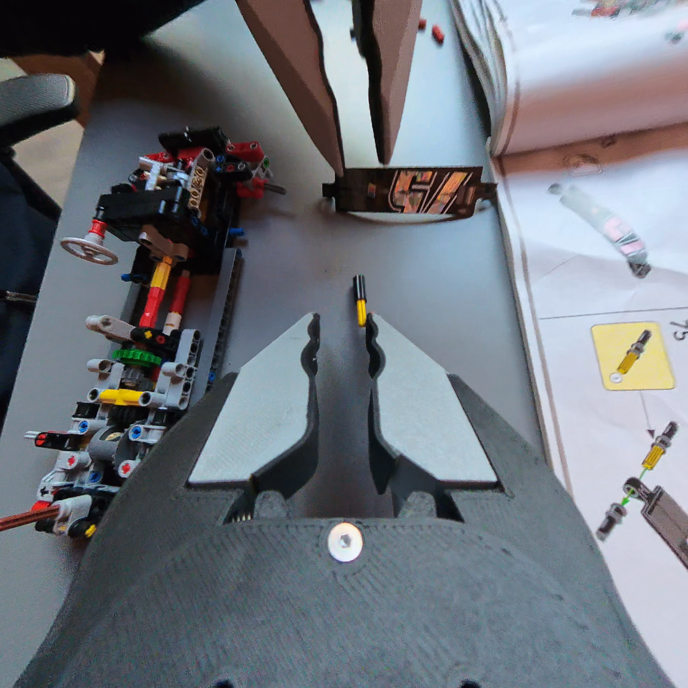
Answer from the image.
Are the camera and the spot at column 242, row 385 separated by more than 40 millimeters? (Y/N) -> Y.
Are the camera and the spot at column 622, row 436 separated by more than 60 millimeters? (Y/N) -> Y.
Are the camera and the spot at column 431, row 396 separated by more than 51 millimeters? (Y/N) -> Y.
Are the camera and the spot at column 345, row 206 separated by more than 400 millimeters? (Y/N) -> N.
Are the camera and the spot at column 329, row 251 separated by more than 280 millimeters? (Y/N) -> N.
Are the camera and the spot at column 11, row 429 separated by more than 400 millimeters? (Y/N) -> N.
